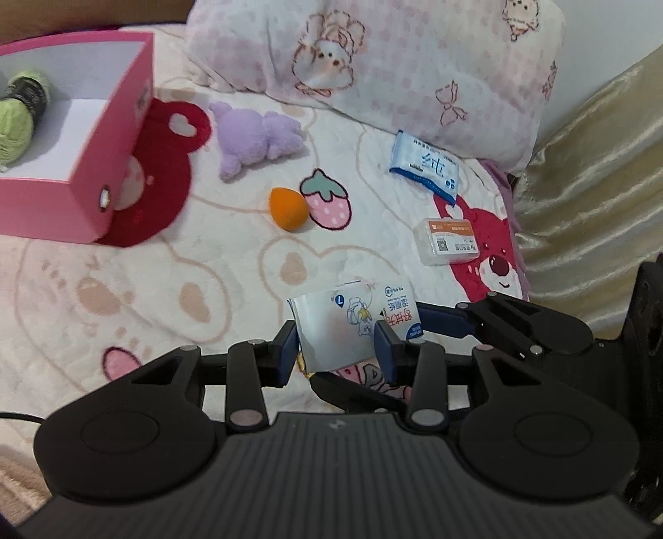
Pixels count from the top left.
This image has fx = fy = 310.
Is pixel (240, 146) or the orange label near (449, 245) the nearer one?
Pixel (240, 146)

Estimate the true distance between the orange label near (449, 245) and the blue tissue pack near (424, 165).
0.13 metres

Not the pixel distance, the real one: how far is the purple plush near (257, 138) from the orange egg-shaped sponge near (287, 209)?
0.09 metres

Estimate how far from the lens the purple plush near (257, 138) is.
0.32 metres

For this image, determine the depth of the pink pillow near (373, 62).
0.38 metres

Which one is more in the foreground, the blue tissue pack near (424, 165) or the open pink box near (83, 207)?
The open pink box

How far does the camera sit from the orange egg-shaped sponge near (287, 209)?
0.31 metres

